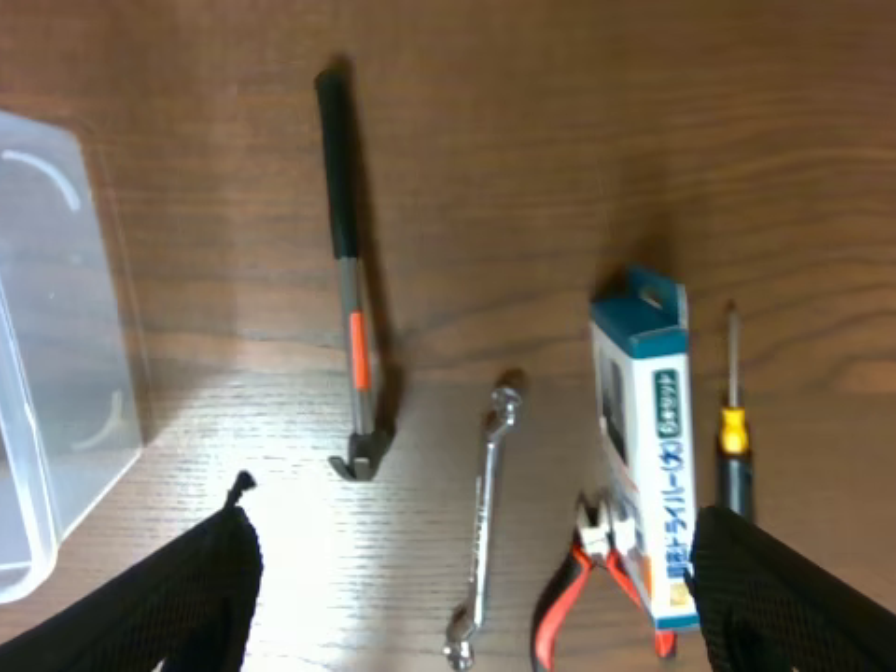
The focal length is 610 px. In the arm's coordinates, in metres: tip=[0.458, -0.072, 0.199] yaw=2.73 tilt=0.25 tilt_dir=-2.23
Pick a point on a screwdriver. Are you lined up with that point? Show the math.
Screwdriver: pixel (734, 458)
Going straight down, the gripper lands at: (447, 325)
Offset right in the image ≈ 0.149 m
Offset up in the image ≈ -0.071 m
Image right, in the arm's axes = (cos(yaw), sin(yaw)) = (cos(2.73), sin(2.73)) = (-0.916, 0.400)
Image up, in the arm's axes = (-sin(yaw), cos(yaw)) = (-0.400, -0.916)
Move = offset right × image right + offset up × image up = 0.149 × (-0.916, 0.400) + (-0.071) × (-0.400, -0.916) = (-0.108, 0.125) m
New position = tip + move = (0.458, -0.072) + (-0.108, 0.125) = (0.350, 0.053) m
Length of the move = √((-0.108)² + 0.125²) = 0.165 m
Lined up (within 0.02 m)? 0.165 ≥ 0.02, so no
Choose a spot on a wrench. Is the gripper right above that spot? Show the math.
Wrench: pixel (465, 624)
Going straight down, the gripper lands at: (447, 325)
Offset right in the image ≈ 0.009 m
Offset up in the image ≈ -0.172 m
Image right, in the arm's axes = (cos(yaw), sin(yaw)) = (cos(2.73), sin(2.73)) = (-0.916, 0.400)
Image up, in the arm's axes = (-sin(yaw), cos(yaw)) = (-0.400, -0.916)
Move = offset right × image right + offset up × image up = 0.009 × (-0.916, 0.400) + (-0.172) × (-0.400, -0.916) = (0.061, 0.161) m
New position = tip + move = (0.458, -0.072) + (0.061, 0.161) = (0.519, 0.089) m
Length of the move = √(0.061² + 0.161²) = 0.172 m
Lined up (within 0.02 m)? 0.172 ≥ 0.02, so no
